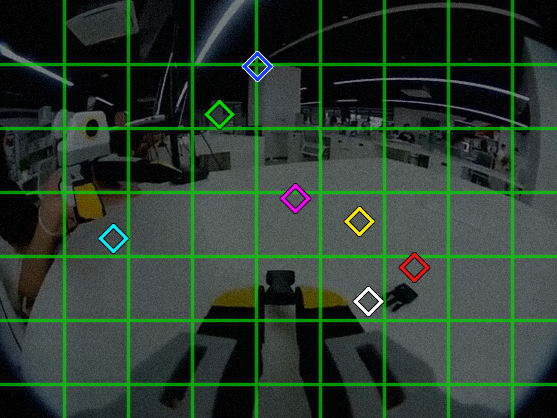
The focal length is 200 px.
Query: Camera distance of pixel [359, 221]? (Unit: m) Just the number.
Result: 0.270
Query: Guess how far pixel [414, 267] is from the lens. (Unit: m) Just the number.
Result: 0.168
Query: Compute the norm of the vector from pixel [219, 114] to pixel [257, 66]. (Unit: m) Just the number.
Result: 1.763
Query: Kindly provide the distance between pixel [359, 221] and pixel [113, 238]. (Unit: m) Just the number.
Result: 0.352
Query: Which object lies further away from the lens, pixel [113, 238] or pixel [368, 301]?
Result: pixel [113, 238]
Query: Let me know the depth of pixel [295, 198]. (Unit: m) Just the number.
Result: 0.355
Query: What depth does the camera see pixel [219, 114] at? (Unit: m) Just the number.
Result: 4.965
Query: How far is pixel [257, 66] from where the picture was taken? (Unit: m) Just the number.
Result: 4.508
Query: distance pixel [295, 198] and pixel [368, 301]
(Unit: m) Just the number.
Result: 0.240
